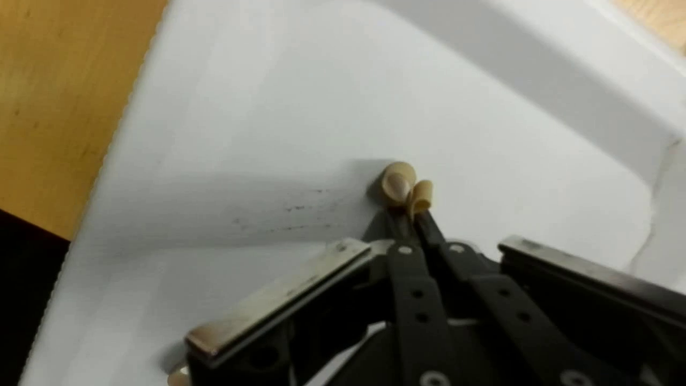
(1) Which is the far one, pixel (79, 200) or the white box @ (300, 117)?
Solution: Pixel (79, 200)
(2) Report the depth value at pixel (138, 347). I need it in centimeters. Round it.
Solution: Approx. 20 cm
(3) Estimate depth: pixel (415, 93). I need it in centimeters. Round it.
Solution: Approx. 16 cm
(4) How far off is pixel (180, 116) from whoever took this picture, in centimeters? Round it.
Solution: Approx. 16 cm
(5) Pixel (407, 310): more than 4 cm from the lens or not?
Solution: Yes
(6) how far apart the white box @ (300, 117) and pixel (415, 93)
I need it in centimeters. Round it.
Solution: Approx. 5 cm
